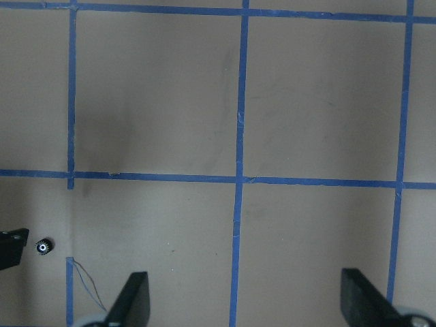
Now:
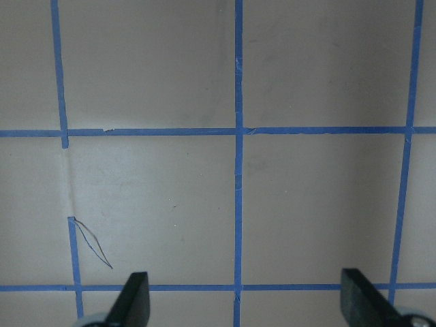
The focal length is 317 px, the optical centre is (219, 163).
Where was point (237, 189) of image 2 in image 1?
[235, 236]
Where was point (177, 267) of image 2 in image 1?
[172, 312]
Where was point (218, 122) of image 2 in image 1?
[219, 170]
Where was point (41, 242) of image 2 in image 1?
[37, 282]
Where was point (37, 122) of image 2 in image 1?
[45, 163]
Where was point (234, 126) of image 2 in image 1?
[234, 174]
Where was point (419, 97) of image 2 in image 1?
[408, 154]
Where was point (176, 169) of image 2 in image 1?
[177, 214]
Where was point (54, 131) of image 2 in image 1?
[60, 172]
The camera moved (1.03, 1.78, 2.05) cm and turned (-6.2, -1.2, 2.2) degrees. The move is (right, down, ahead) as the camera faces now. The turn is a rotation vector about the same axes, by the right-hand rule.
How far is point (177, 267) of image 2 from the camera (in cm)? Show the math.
Match in image 1: (172, 312)
Lens distortion: small
With the camera's turn undone = (172, 312) rotated by (6.2, 1.2, -2.2) degrees = (185, 273)
Shift in x = 185 - 177 = 8 px, too small to triangulate
Depth ≈ 48.2 cm
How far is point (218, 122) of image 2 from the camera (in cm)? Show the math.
Match in image 1: (219, 170)
Lens distortion: small
With the camera's turn undone = (219, 170) rotated by (6.2, 1.2, -2.2) degrees = (225, 136)
Shift in y = 136 - 122 = 14 px
Pixels from centre = 136 - 163 = -27 px
Depth = (focal length × move down - pixels from centre × move ahead) / shift = (317 × 1.78 - (-27) × 2.05) / 14 = (564.26 - (-55.35)) / 14 = 619.61 / 14 = 44.3 cm
